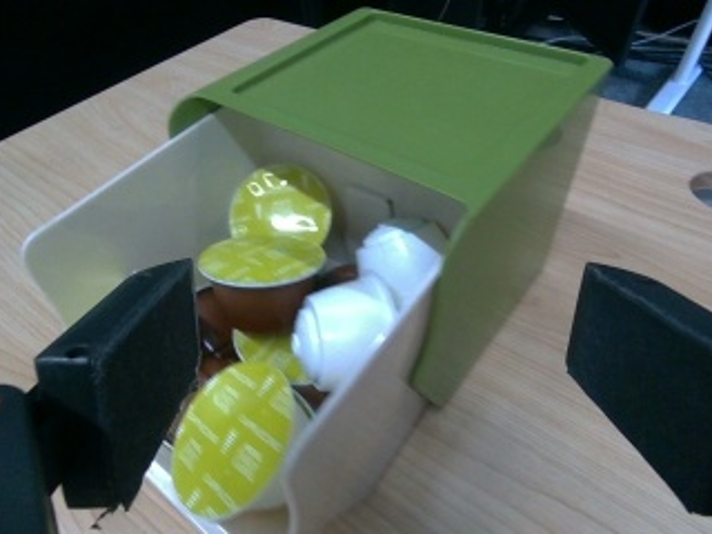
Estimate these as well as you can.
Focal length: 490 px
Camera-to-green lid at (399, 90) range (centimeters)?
21.0 centimetres.

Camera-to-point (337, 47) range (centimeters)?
24.4 centimetres.

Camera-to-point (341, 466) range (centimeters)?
15.3 centimetres.

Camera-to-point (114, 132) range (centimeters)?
44.3 centimetres.

